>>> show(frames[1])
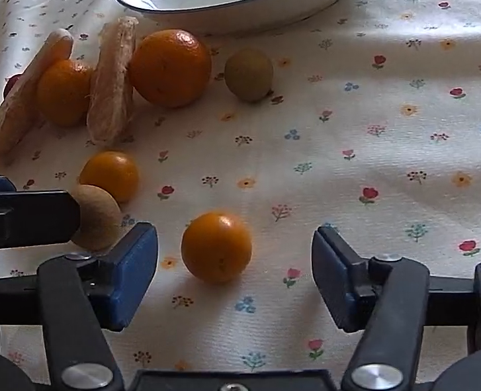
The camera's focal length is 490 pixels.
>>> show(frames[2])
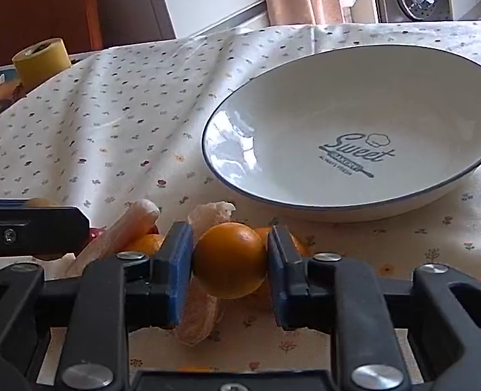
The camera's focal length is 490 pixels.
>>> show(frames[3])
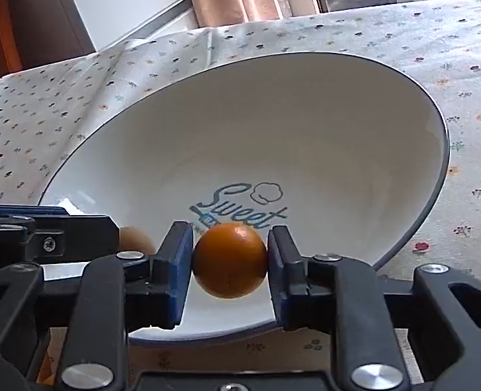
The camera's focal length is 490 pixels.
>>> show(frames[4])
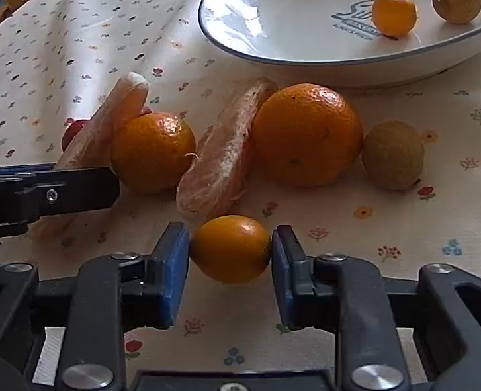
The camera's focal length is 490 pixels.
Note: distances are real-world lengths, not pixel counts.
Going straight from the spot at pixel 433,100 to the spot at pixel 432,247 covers eight centimetres.
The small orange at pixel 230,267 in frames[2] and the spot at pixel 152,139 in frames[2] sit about thirty-two centimetres from each other.
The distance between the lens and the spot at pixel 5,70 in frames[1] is thirty-four centimetres.
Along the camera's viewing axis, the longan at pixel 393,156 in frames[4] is eighteen centimetres out.
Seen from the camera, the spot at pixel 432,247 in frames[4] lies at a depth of sixteen centimetres.
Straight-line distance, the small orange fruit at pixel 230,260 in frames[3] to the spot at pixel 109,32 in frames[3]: one hundred three centimetres.
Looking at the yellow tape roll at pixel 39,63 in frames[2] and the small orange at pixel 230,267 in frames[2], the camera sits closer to the small orange.
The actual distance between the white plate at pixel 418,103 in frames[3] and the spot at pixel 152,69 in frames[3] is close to twenty-nine centimetres.
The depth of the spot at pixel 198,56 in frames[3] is forty-four centimetres.
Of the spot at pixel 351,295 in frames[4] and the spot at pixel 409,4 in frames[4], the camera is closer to the spot at pixel 351,295 in frames[4].
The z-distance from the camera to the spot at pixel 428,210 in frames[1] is seventeen centimetres.
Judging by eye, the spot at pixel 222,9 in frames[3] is one hundred twenty-two centimetres from the camera.
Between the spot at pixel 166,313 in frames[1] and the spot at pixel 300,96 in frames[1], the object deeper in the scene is the spot at pixel 300,96 in frames[1].
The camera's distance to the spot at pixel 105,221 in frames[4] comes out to twenty-three centimetres.
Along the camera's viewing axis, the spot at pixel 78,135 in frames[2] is forty-four centimetres out.
